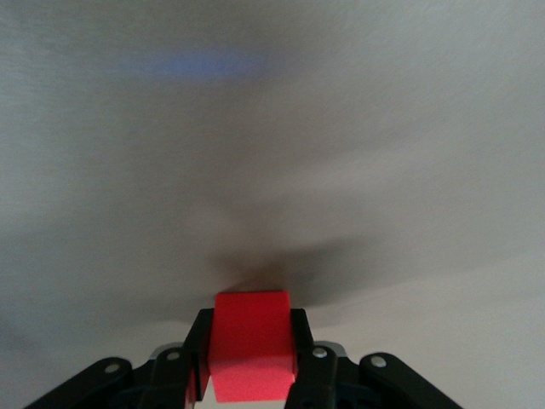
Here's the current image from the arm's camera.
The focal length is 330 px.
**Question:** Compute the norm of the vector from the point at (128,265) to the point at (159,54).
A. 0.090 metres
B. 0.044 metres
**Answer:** A

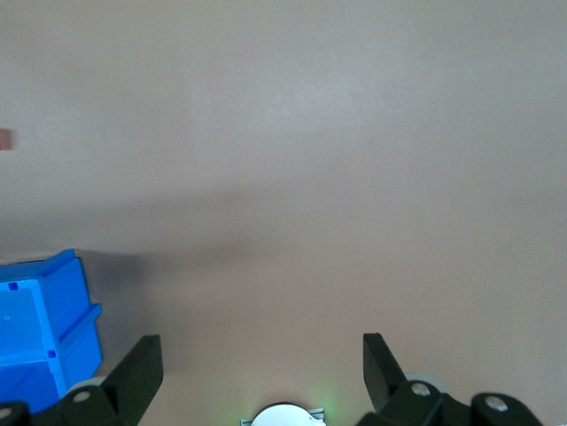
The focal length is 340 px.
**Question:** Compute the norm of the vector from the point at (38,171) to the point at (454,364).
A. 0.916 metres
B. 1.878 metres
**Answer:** A

